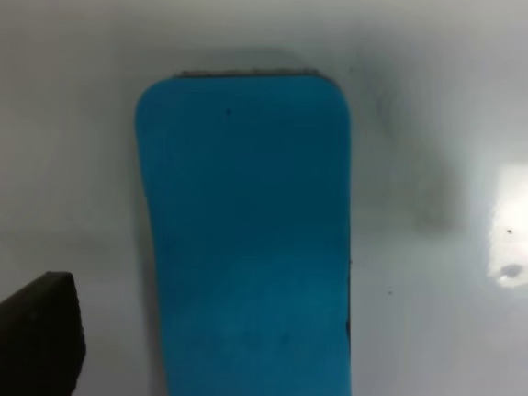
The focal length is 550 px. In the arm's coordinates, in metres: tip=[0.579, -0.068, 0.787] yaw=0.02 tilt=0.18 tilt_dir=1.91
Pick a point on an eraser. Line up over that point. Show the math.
Eraser: pixel (249, 238)
Going straight down, the gripper lands at: (314, 284)
Gap right in the image: about -0.017 m
Gap up in the image: about 0.012 m
Image right, in the arm's axes = (cos(yaw), sin(yaw)) = (cos(0.02), sin(0.02)) = (1.000, 0.020)
Image up, in the arm's axes = (-sin(yaw), cos(yaw)) = (-0.020, 1.000)
Move = gap right * image right + gap up * image up = -0.017 * (1.000, 0.020) + 0.012 * (-0.020, 1.000) = (-0.017, 0.012) m
Target = tip + move = (0.579, -0.068) + (-0.017, 0.012) = (0.562, -0.056) m
Length of the move = sqrt((-0.017)^2 + 0.012^2) = 0.021 m
Lined up before the move (within 0.02 m)? 0.021 >= 0.02, so no
